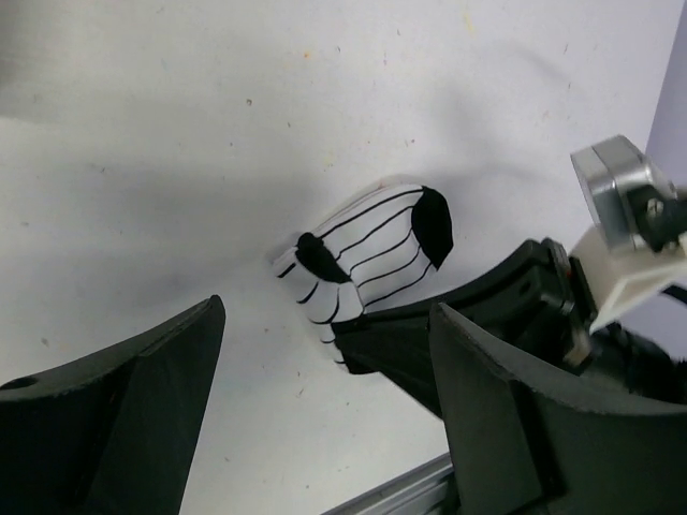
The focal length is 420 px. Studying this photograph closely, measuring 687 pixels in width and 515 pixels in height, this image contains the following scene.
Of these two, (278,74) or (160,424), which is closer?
(160,424)

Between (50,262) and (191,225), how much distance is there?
0.06m

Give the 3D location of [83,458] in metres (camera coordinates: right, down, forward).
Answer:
(-0.044, 0.034, 0.071)

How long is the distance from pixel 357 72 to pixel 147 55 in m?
0.12

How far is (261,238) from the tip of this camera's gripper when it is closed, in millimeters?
96

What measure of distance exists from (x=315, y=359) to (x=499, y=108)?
9.80 inches

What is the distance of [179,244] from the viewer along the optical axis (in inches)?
8.06

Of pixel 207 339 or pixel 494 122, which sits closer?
pixel 207 339

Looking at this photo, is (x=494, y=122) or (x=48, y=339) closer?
(x=48, y=339)

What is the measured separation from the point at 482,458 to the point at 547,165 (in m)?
0.39

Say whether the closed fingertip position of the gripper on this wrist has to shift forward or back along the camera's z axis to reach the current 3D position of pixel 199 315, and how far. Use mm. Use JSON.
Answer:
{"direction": "back", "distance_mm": 24}

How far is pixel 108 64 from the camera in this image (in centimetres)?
17.0

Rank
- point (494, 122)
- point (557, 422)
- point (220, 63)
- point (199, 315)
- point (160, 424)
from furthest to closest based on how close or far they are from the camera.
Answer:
1. point (494, 122)
2. point (220, 63)
3. point (199, 315)
4. point (160, 424)
5. point (557, 422)

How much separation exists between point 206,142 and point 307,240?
0.245 feet

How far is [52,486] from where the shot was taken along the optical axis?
0.07m

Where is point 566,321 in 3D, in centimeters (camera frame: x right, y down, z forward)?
(9.7, 2.7, 18.1)

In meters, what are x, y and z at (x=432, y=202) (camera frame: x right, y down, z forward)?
(0.066, -0.043, 0.309)

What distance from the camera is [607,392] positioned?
0.07 m

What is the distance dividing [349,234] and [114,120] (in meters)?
0.14

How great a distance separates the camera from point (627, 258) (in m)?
0.17

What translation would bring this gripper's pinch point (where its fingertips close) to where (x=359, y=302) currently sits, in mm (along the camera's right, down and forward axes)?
(16, 6, 93)

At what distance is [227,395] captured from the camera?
0.792 ft

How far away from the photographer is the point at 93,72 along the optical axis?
16.7cm

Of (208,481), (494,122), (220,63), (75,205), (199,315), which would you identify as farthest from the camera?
(494,122)

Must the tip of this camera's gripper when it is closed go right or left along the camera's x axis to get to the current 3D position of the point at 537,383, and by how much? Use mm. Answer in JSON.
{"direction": "right", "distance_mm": 42}

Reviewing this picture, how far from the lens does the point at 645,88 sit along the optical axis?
1.727 feet

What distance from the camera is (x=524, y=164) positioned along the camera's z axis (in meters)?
0.39
